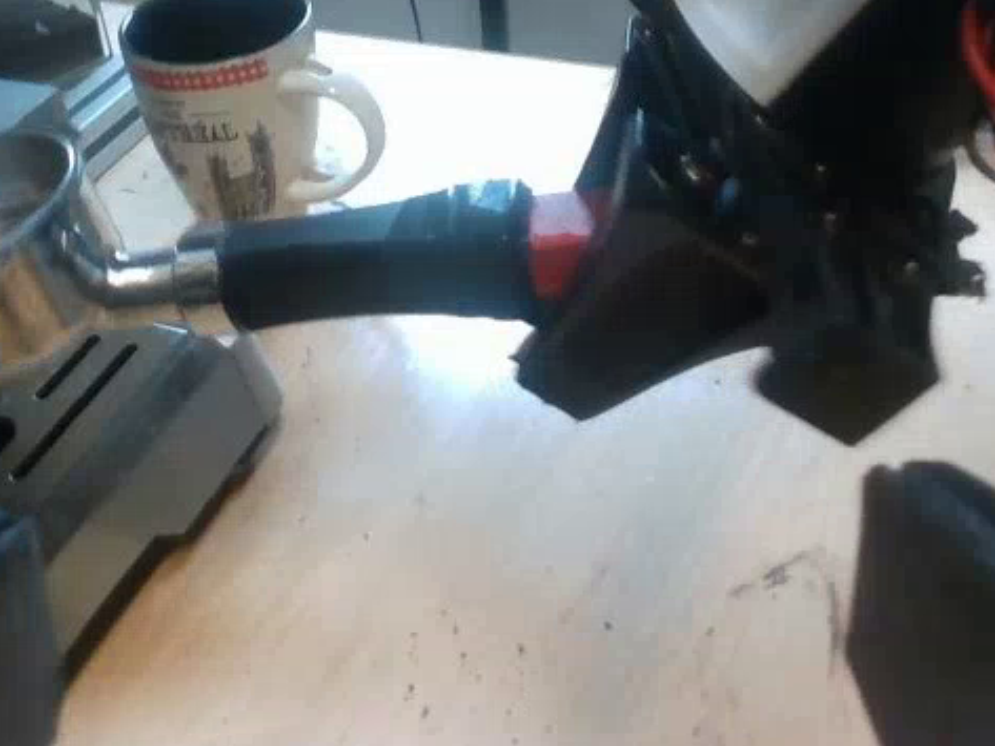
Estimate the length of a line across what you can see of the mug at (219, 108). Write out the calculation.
True size ≈ 7.5 cm
Opposite edges: (152, 142), (314, 61)
Apparent size = √((314 − 152)² + (142 − 61)²) = 181 px
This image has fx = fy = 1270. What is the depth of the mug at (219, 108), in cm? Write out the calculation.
Distance = focal length × true size ÷ apparent size = 1270 × 7.5 ÷ 181 = 52.6 cm
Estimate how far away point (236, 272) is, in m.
0.299
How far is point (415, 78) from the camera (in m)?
0.692
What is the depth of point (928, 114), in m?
0.221
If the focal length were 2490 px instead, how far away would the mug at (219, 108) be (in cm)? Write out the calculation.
Distance = focal length × true size ÷ apparent size = 2490 × 7.5 ÷ 181 = 103.2 cm
